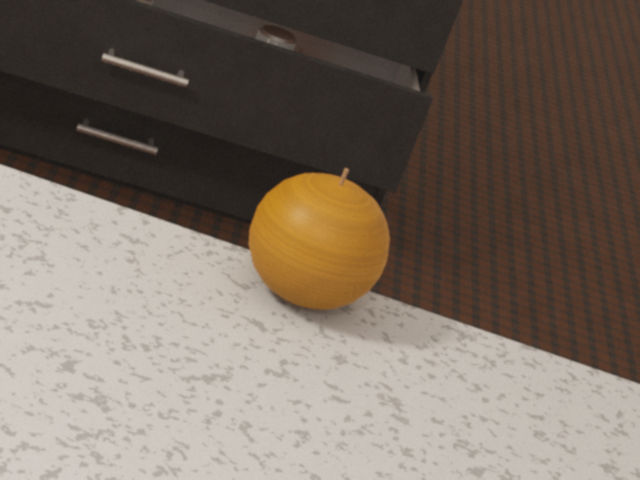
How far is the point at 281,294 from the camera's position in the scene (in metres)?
1.102

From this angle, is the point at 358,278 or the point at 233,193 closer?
the point at 358,278

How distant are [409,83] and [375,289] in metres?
0.293

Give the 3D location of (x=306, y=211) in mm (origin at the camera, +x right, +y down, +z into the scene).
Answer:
(-7, -16, 1081)

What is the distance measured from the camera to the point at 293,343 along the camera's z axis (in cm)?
107.7

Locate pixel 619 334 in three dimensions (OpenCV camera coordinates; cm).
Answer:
(44.3, 14.0, 288.6)

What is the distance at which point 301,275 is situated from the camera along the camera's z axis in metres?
1.082

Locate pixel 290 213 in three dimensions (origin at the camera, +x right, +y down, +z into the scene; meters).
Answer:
(-0.016, -0.015, 1.083)

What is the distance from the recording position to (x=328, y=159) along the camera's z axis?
2593mm

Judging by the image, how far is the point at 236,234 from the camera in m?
2.743

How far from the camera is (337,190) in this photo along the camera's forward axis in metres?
1.094

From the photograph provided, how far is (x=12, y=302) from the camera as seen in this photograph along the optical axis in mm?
1012

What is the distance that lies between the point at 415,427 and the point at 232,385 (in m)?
0.103

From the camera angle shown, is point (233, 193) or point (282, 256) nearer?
point (282, 256)

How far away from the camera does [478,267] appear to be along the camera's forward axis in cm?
292.8

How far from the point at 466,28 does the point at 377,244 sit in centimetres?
292.9

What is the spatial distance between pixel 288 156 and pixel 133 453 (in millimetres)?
1680

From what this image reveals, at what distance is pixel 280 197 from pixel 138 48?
1460mm

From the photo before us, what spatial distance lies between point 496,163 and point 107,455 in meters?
2.475

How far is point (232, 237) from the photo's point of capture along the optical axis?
2730mm
